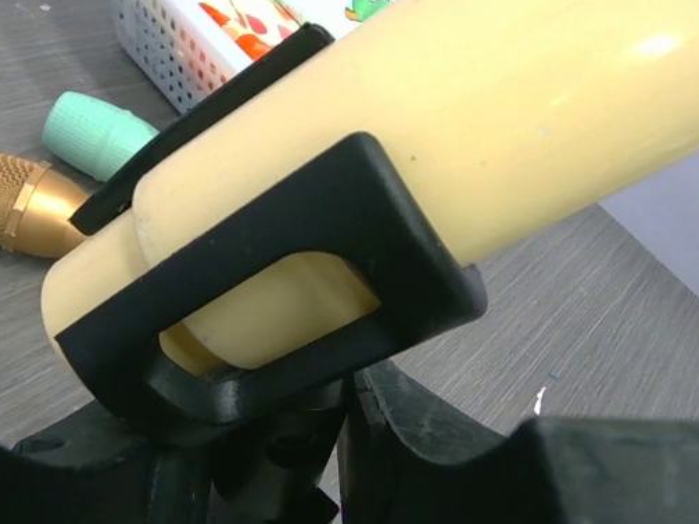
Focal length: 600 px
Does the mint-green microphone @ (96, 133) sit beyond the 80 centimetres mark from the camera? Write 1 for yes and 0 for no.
0
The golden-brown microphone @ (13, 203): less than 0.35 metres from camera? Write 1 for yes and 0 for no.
1
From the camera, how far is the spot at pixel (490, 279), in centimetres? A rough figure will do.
47 centimetres, roughly.
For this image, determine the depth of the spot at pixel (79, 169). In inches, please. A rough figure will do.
Approximately 13 inches.
